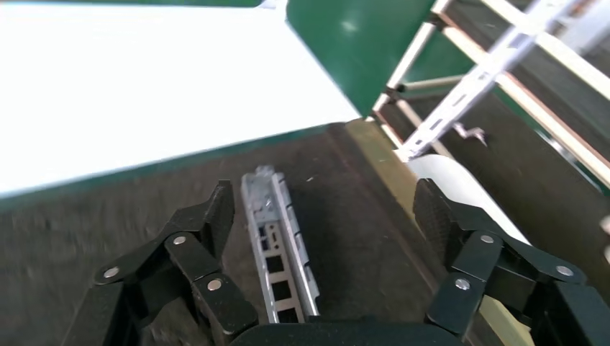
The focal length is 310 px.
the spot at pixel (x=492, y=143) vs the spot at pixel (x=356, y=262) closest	the spot at pixel (x=356, y=262)
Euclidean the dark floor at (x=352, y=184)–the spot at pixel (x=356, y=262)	0.082 meters
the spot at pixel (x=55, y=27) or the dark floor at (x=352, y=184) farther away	the spot at pixel (x=55, y=27)
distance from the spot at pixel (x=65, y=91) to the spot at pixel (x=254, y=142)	0.226 meters
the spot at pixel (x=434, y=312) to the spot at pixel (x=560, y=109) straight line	0.944 meters
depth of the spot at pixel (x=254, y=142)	0.311 meters
